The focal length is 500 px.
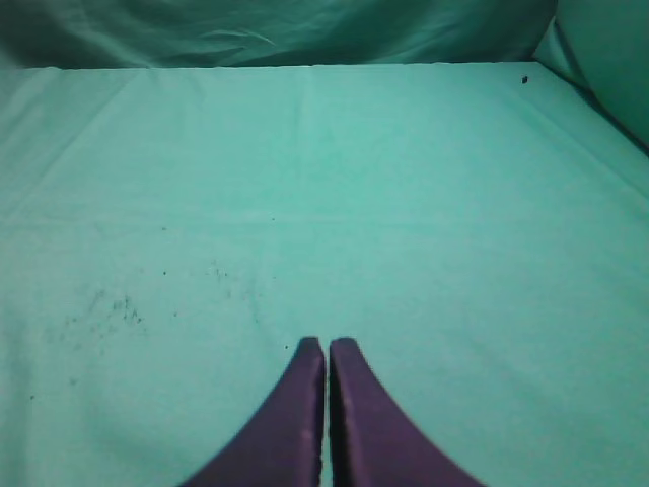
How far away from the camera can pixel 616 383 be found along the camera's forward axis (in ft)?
0.894

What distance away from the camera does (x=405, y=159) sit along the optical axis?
470 mm

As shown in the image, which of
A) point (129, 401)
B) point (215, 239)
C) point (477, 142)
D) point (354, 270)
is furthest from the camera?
point (477, 142)

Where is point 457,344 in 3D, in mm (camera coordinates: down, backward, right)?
(71, -298, 78)

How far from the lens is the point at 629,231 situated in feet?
1.228

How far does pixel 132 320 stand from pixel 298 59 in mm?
480

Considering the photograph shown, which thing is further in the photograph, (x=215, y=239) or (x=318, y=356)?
(x=215, y=239)

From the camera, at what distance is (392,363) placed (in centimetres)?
28.8

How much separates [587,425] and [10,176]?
0.502 m

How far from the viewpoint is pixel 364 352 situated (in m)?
0.295

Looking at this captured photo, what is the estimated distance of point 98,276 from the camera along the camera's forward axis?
14.05 inches

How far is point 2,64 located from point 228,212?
54.4cm

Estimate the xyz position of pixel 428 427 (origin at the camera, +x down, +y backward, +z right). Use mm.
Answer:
(104, -257, 52)

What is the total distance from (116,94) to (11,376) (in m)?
0.418

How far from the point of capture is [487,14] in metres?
0.643

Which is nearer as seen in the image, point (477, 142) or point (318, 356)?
point (318, 356)

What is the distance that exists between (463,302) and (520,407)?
0.077 meters

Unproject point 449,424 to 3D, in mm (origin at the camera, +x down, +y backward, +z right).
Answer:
(102, -257, 63)

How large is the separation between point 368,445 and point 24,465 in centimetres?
25.0

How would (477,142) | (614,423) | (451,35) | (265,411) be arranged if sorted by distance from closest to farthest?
(265,411) → (614,423) → (477,142) → (451,35)

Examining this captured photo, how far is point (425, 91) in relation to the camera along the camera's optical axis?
0.592 m

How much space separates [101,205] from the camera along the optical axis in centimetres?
42.8
